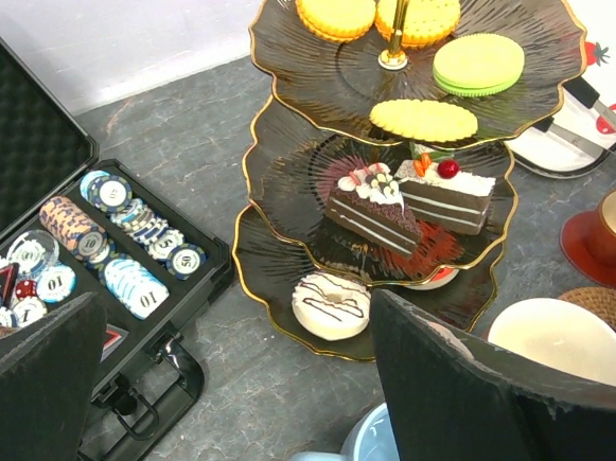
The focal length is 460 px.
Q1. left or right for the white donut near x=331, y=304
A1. right

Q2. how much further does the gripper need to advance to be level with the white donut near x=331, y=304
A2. approx. 12.9 centimeters

